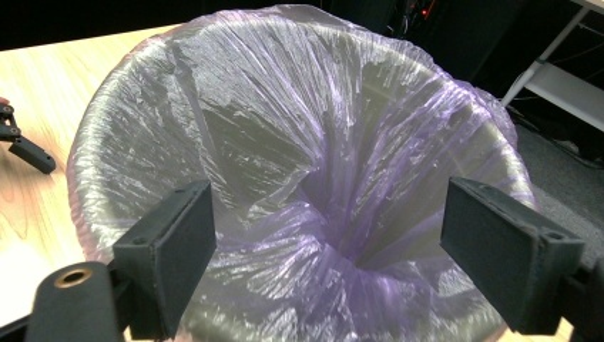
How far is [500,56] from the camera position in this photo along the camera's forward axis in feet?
5.168

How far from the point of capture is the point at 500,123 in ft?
0.622

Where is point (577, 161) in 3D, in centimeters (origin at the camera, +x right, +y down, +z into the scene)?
(153.1, -5.1, 170.4)

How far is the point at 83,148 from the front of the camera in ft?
0.382

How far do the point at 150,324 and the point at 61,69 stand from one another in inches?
19.93

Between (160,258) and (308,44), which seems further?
(308,44)

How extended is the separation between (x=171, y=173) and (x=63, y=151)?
282mm

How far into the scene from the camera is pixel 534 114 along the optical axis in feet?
5.888

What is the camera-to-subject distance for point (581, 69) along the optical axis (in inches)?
60.32

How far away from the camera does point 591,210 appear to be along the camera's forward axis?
4.815 feet

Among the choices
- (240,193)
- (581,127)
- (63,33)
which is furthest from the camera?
(581,127)

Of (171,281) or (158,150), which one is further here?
(158,150)

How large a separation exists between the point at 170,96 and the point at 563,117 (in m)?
2.202

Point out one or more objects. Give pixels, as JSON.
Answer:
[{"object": "purple bag", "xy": [321, 193]}]

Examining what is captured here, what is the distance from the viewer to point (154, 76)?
6.21 inches

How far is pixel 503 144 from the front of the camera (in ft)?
0.572

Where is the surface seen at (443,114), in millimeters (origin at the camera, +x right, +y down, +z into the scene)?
(93, -37, 202)

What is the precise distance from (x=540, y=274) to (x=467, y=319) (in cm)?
4.6
